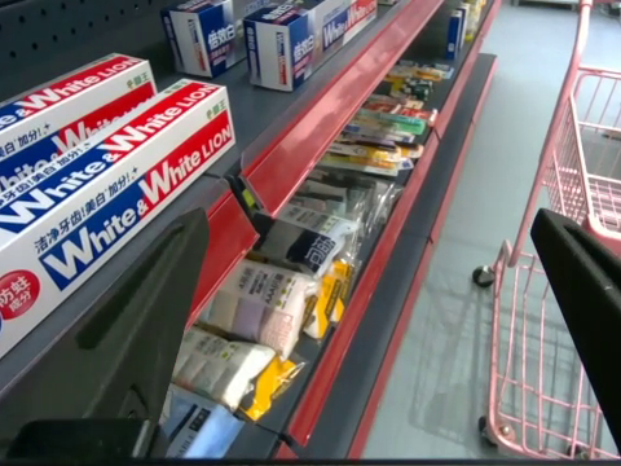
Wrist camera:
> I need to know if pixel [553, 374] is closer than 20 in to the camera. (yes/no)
no
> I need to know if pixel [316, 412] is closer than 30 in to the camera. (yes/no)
yes
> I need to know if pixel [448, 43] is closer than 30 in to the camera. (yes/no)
no
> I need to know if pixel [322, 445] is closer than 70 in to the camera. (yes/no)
yes
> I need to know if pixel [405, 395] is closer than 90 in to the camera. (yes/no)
yes
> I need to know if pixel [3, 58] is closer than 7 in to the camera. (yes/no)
no
